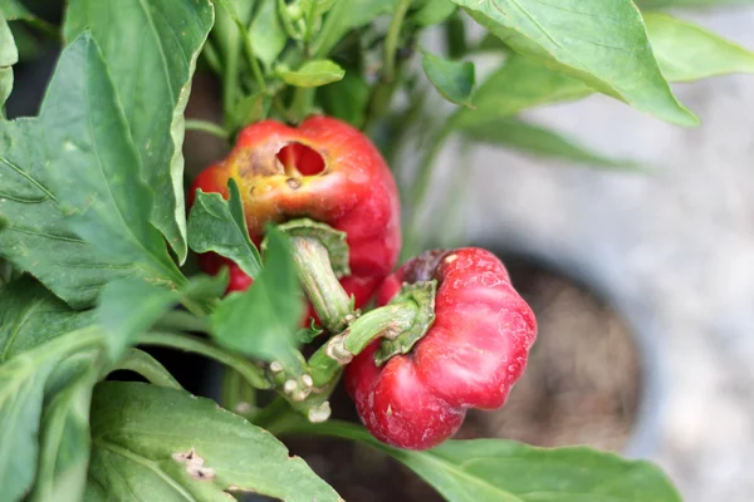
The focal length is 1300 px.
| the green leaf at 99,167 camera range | 14.1 inches |
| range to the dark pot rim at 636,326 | 24.2 inches |
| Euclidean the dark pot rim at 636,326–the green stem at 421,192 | 5.3 inches |
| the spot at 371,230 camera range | 16.9 inches |
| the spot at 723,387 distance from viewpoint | 29.1 inches |
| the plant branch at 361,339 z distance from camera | 15.4 inches |
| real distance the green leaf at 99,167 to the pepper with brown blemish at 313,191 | 3.1 inches |
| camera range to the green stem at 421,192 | 21.9 inches |
